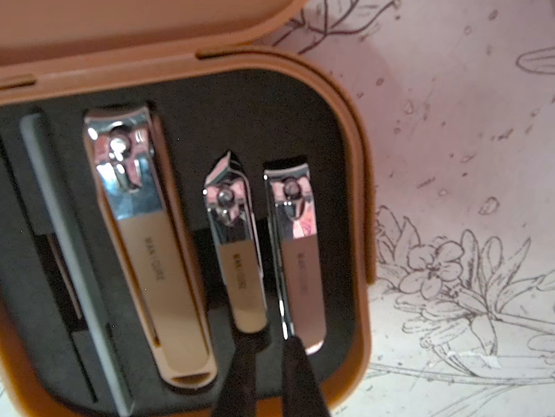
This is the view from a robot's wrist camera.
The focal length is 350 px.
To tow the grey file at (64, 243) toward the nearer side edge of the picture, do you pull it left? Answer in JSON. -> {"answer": "yes"}
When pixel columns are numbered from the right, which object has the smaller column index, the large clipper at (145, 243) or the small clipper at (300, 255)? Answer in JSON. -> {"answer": "the small clipper"}
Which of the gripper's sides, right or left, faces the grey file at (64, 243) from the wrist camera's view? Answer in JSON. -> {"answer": "left"}
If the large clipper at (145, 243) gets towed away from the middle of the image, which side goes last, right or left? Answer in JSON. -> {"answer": "right"}
